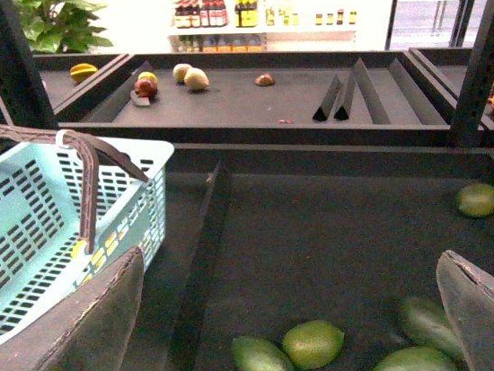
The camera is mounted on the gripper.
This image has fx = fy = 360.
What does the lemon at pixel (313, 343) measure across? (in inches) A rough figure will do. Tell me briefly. 3 inches or so.
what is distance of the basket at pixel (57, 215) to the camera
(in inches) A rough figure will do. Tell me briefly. Close to 27 inches.
